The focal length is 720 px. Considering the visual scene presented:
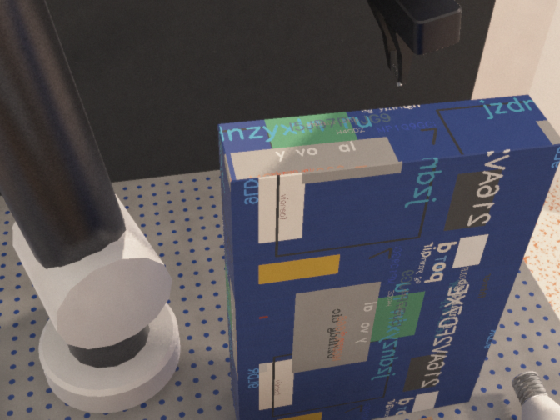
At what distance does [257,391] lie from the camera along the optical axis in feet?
1.861

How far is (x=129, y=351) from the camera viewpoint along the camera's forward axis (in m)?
0.631

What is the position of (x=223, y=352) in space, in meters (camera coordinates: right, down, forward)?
(-0.053, 0.135, 0.688)

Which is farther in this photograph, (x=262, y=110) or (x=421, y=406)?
(x=262, y=110)

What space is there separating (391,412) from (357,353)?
0.109 metres

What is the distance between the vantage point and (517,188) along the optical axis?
0.461m

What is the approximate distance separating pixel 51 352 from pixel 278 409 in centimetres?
21.1

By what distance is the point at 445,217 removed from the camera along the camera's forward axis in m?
0.467

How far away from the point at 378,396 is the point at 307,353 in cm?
10.5

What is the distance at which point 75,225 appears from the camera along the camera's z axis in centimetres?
50.9

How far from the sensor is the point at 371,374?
58.4cm

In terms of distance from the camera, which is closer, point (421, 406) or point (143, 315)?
point (143, 315)

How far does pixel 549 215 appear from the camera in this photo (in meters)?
1.897

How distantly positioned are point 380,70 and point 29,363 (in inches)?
19.07

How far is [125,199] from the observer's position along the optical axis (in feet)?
2.745

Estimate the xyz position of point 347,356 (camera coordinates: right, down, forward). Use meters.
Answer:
(0.052, 0.114, 0.558)

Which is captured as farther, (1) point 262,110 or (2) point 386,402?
(1) point 262,110
